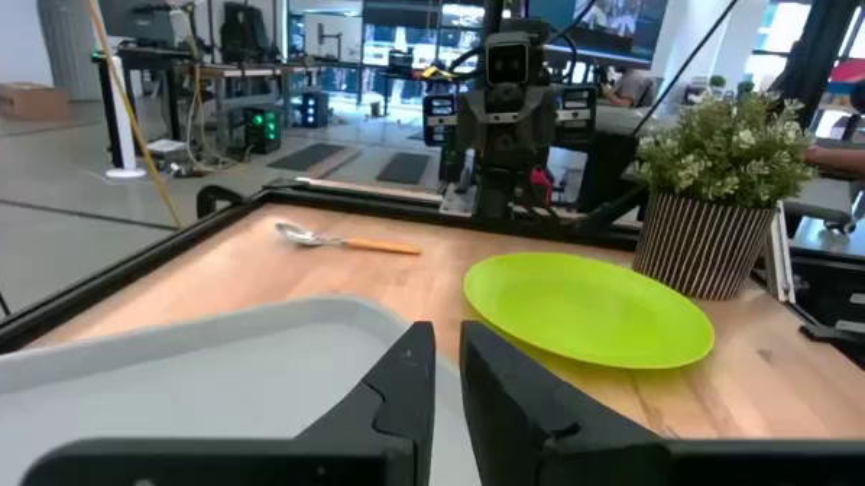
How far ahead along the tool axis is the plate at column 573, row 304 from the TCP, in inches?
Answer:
Around 14.8 inches.
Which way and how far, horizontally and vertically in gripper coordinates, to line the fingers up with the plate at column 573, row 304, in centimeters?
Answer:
17.4 centimeters right; 16.3 centimeters down.
